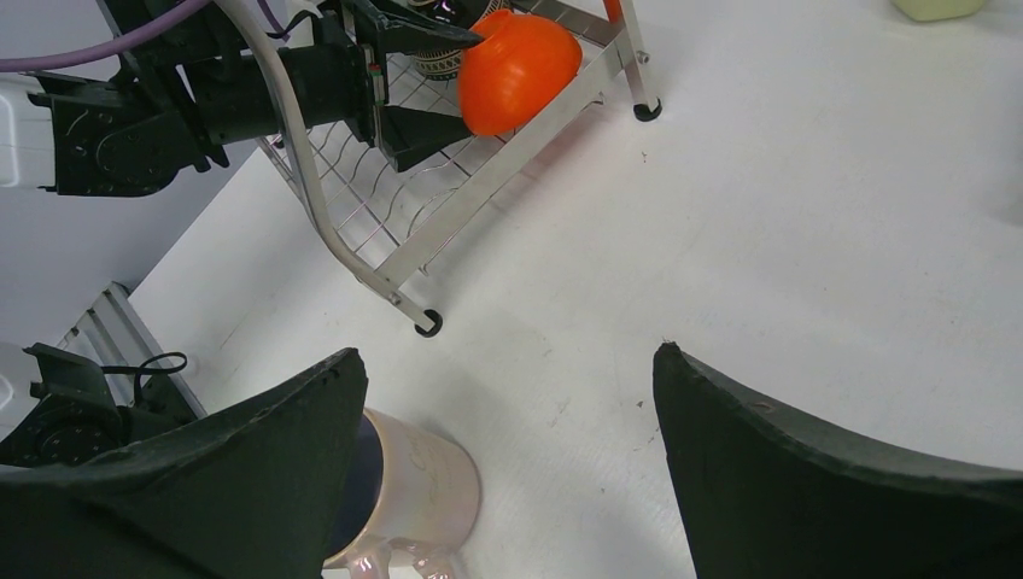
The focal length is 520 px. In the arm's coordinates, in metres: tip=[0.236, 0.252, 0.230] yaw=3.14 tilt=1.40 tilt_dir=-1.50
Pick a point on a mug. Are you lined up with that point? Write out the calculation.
Mug: at (407, 515)
Spot straight below the gripper: (644, 474)
Error right in the image ≈ -0.110 m
Error up in the image ≈ -0.027 m
Image right, in the arm's axes = (cos(yaw), sin(yaw)) = (cos(3.14), sin(3.14)) = (-1.000, 0.002)
Image up, in the arm's axes = (-sin(yaw), cos(yaw)) = (-0.002, -1.000)
Move = error right × image right + error up × image up = -0.110 × (-1.000, 0.002) + (-0.027) × (-0.002, -1.000) = (0.110, 0.027) m
New position = tip + move = (0.236, 0.252) + (0.110, 0.027) = (0.346, 0.279) m
Length of the move = √(0.110² + 0.027²) = 0.113 m
Lined up (within 0.02 m)? 0.113 ≥ 0.02, so no
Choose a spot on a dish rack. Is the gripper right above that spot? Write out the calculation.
Dish rack: at (399, 211)
Spot straight below the gripper: (644, 474)
Error right in the image ≈ -0.187 m
Error up in the image ≈ 0.239 m
Image right, in the arm's axes = (cos(yaw), sin(yaw)) = (cos(3.14), sin(3.14)) = (-1.000, 0.002)
Image up, in the arm's axes = (-sin(yaw), cos(yaw)) = (-0.002, -1.000)
Move = error right × image right + error up × image up = -0.187 × (-1.000, 0.002) + 0.239 × (-0.002, -1.000) = (0.187, -0.239) m
New position = tip + move = (0.236, 0.252) + (0.187, -0.239) = (0.423, 0.013) m
Length of the move = √(0.187² + (-0.239)²) = 0.303 m
Lined up (within 0.02 m)? 0.303 ≥ 0.02, so no
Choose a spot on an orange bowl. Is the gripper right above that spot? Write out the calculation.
Orange bowl: at (520, 66)
Spot straight below the gripper: (644, 474)
Error right in the image ≈ -0.037 m
Error up in the image ≈ 0.272 m
Image right, in the arm's axes = (cos(yaw), sin(yaw)) = (cos(3.14), sin(3.14)) = (-1.000, 0.002)
Image up, in the arm's axes = (-sin(yaw), cos(yaw)) = (-0.002, -1.000)
Move = error right × image right + error up × image up = -0.037 × (-1.000, 0.002) + 0.272 × (-0.002, -1.000) = (0.036, -0.272) m
New position = tip + move = (0.236, 0.252) + (0.036, -0.272) = (0.272, -0.020) m
Length of the move = √(0.036² + (-0.272)²) = 0.274 m
Lined up (within 0.02 m)? 0.274 ≥ 0.02, so no
